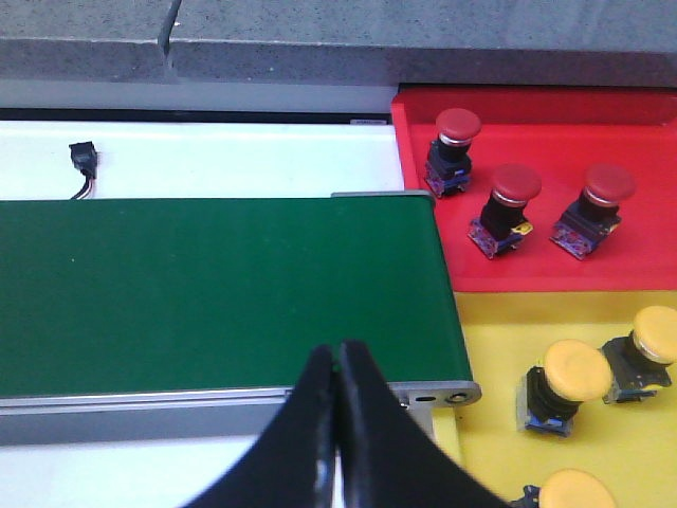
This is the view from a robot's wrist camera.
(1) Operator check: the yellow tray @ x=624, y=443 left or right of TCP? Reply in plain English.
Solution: The yellow tray @ x=624, y=443 is positioned to the gripper's right.
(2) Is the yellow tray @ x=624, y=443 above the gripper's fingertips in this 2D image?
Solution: No.
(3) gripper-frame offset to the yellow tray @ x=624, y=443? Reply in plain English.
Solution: In the end effector's frame, the offset from the fingertips to the yellow tray @ x=624, y=443 is 7.4 in to the right, 6.9 in down and 7.2 in forward.
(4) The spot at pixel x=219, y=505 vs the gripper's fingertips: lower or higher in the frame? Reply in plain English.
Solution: In the frame, the spot at pixel x=219, y=505 appears lower than the gripper's fingertips.
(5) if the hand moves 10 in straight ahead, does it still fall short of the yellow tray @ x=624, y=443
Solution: no
